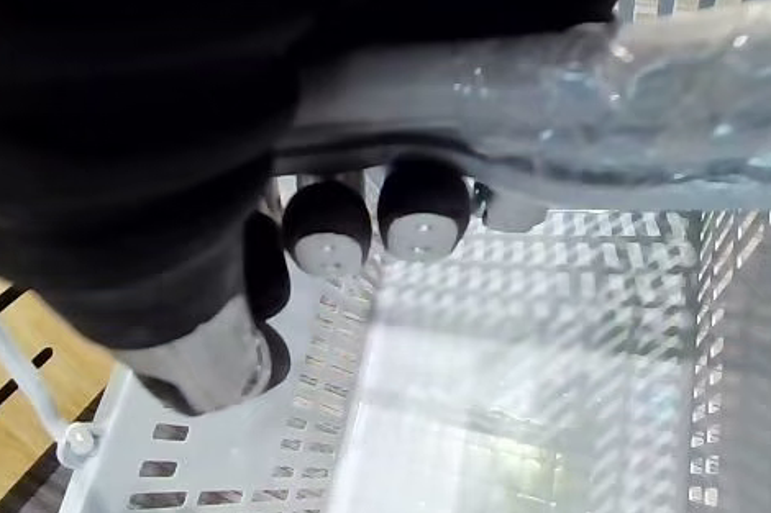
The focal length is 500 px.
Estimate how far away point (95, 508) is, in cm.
19.8
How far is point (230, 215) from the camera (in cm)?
6.7
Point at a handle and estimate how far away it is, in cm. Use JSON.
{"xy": [642, 100], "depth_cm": 6.5}
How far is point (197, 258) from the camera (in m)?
0.068
